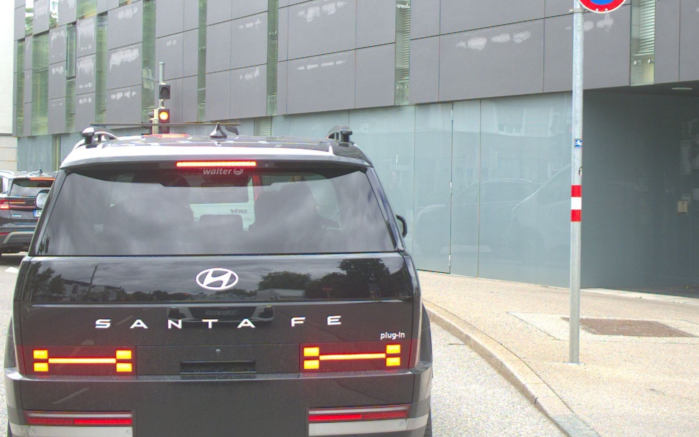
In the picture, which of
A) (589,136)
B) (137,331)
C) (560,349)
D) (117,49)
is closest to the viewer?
(137,331)

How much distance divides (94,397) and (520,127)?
16.8 m

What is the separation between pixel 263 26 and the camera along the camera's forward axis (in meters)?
30.8

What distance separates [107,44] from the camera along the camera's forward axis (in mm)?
40745

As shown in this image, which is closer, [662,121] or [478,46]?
[662,121]

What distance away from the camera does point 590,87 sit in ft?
66.5

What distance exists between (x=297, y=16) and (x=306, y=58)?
1.00 metres

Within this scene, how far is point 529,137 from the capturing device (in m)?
21.9

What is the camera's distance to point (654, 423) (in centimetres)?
893

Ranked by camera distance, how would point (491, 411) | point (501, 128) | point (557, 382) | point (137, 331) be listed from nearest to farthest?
point (137, 331)
point (491, 411)
point (557, 382)
point (501, 128)

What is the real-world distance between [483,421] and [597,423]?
721 millimetres

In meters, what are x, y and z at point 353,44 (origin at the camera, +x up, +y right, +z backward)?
(3.18, 0.06, -27.00)

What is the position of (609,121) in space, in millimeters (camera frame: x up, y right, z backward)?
(1358, 3662, -20771)

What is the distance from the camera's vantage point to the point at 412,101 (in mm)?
25118

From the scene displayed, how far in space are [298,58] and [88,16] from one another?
15256 mm

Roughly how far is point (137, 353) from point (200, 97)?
95.0ft

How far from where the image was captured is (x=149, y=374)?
5.78 metres

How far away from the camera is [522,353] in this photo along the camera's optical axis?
467 inches

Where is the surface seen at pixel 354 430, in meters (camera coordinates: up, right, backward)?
(-0.84, 0.02, -5.84)

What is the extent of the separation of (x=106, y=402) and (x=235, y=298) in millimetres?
649

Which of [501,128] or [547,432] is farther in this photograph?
[501,128]

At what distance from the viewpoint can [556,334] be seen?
1342 centimetres

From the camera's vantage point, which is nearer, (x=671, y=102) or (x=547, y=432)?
(x=547, y=432)
